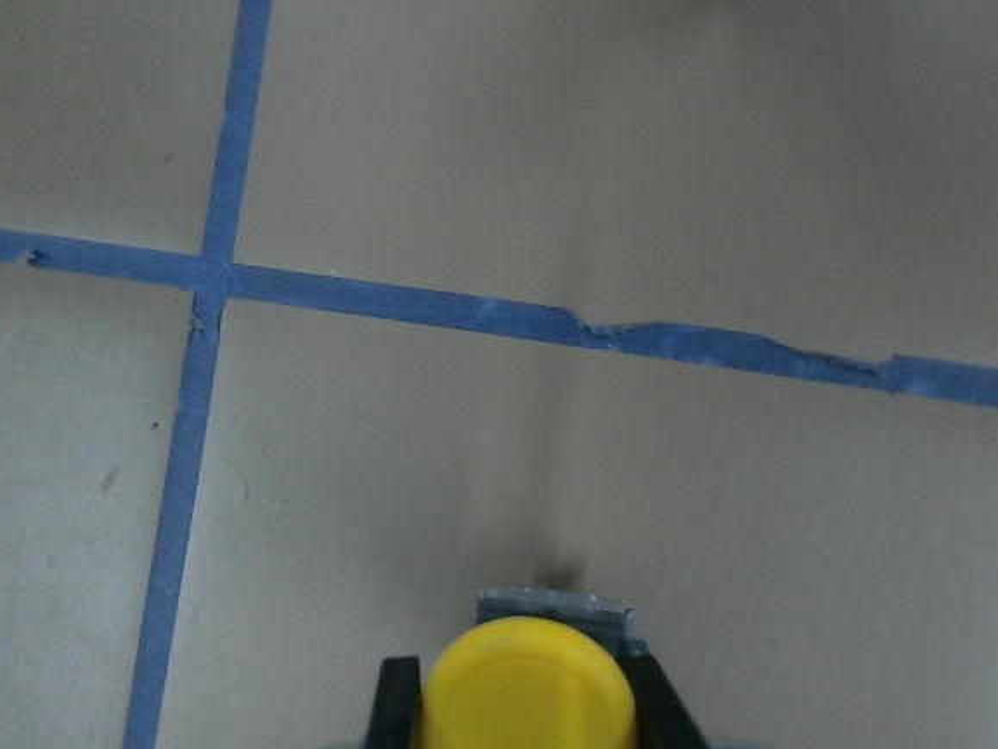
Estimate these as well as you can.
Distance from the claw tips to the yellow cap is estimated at 1.9 centimetres.
